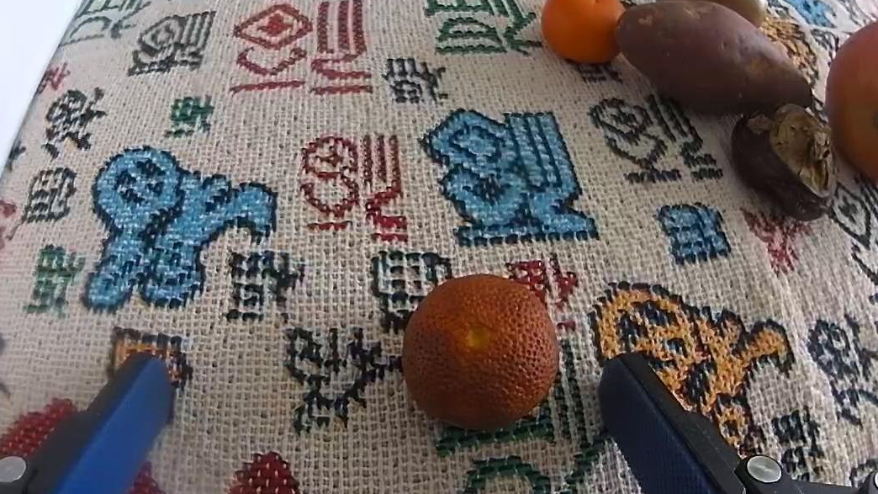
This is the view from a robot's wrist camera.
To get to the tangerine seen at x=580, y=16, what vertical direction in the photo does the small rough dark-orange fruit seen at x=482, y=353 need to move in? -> Up
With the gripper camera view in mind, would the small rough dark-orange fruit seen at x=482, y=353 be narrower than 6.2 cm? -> Yes
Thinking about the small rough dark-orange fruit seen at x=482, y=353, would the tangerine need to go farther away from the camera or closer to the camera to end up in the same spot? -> Closer
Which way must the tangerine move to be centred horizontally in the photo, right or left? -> Left
